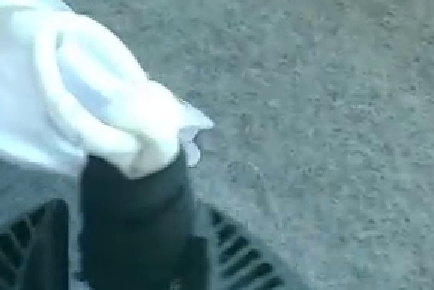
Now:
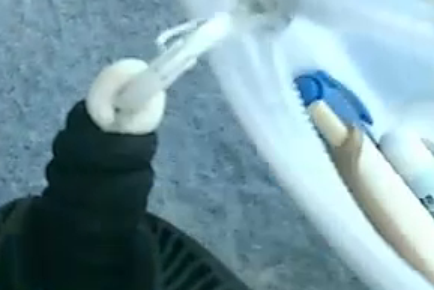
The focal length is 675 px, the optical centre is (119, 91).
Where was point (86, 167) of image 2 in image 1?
moved
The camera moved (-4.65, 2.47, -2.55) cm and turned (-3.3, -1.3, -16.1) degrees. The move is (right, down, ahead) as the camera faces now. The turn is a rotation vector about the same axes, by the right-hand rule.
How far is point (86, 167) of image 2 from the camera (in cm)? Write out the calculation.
In image 1: it moved, so can't triangulate
Depth: about 11.2 cm
